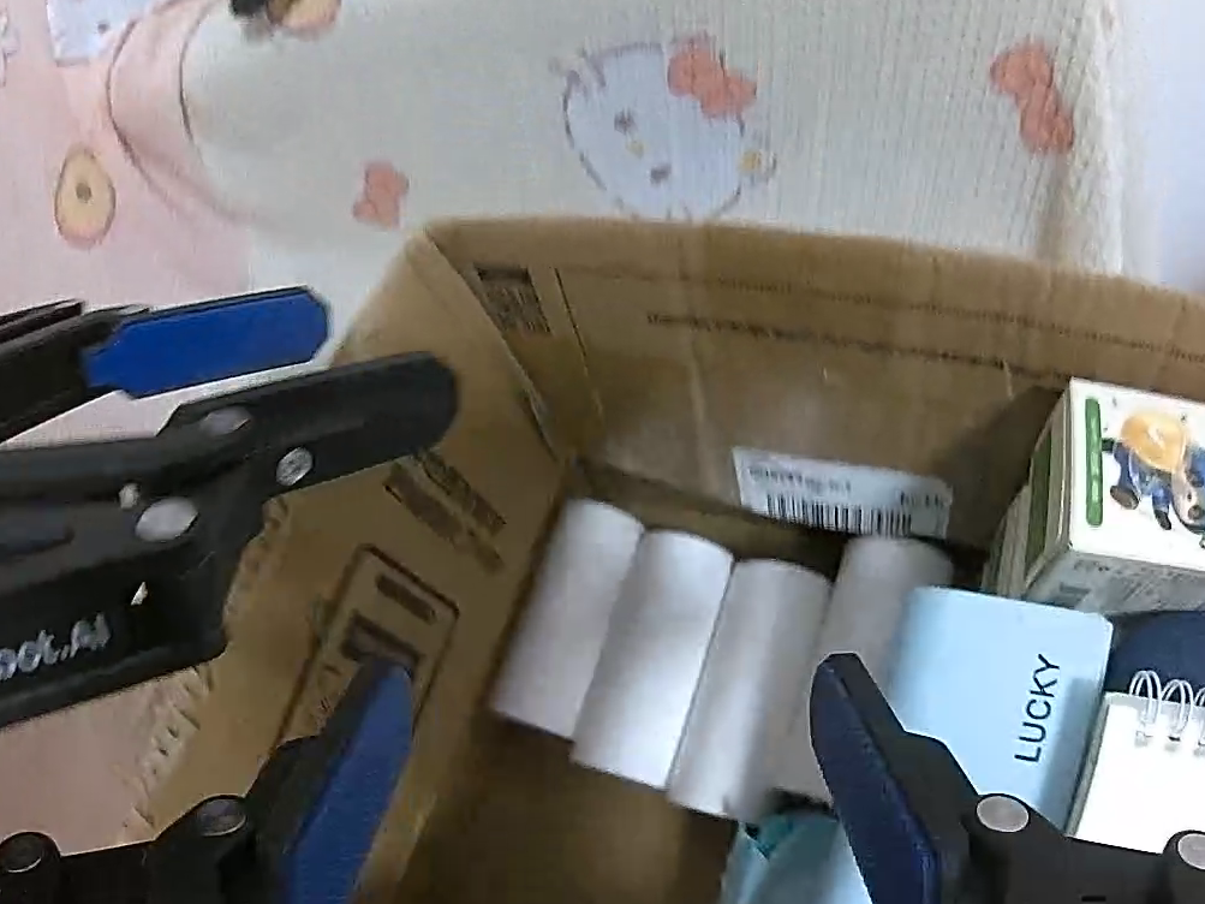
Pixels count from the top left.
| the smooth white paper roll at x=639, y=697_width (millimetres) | 43 |
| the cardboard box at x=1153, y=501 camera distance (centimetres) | 14.6 |
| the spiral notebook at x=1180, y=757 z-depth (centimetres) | 12.3 |
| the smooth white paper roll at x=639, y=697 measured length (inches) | 4.2 |
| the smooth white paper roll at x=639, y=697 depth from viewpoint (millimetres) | 290 |
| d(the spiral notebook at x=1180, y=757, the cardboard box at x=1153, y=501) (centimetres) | 6.3 |
